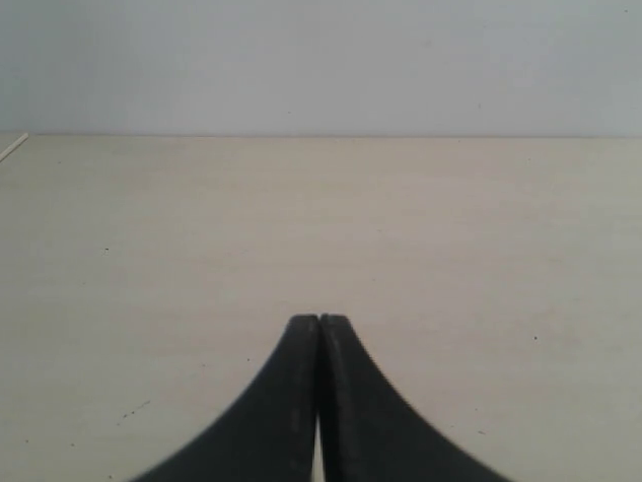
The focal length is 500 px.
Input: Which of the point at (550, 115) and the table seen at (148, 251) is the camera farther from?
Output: The point at (550, 115)
